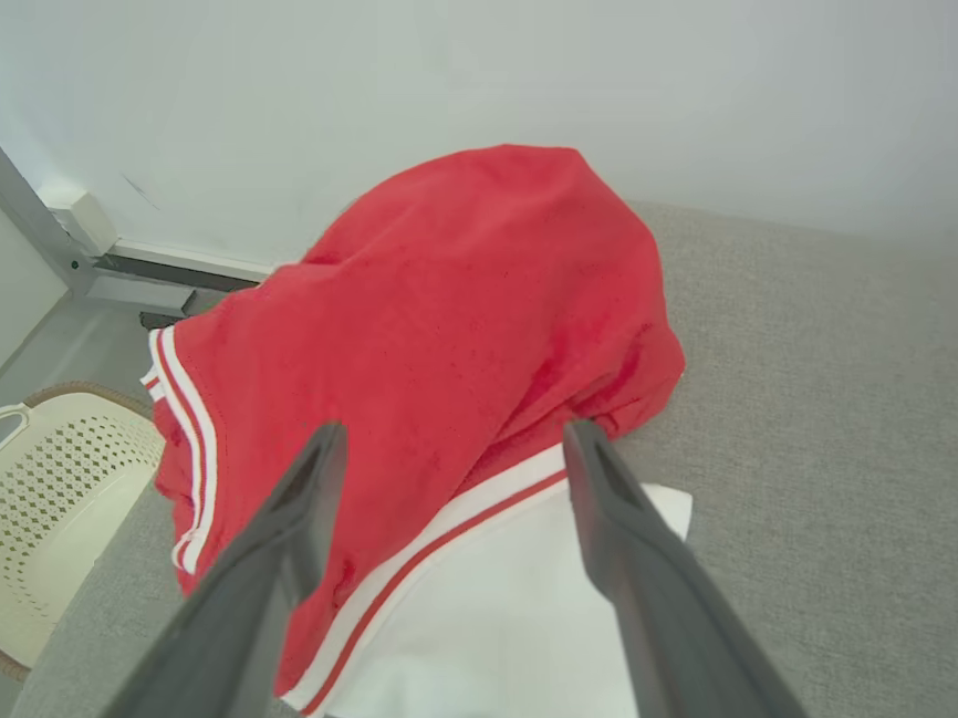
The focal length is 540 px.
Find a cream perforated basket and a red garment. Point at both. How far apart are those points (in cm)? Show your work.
Cream perforated basket: pixel (8, 529), depth ≈ 58.9 cm
Red garment: pixel (460, 328), depth ≈ 20.2 cm
Offset across the image ≈ 53.1 cm
Depth offset = 58.9 - 20.2 = 38.7 cm
Straight-line distance = √(offset across the image² + depth offset²) = √(53.1² + 38.7²) = 65.7 cm
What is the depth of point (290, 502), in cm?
8.6
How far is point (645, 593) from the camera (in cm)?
7.3
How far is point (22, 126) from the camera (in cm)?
66.6
